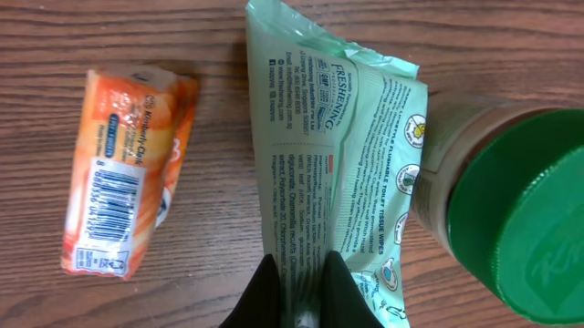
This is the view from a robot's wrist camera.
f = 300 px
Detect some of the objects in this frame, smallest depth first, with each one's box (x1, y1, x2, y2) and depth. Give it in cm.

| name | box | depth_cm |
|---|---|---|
| jar with green lid | [412, 93, 584, 324] | 8.4 |
| orange tissue packet | [61, 66, 198, 280] | 9.1 |

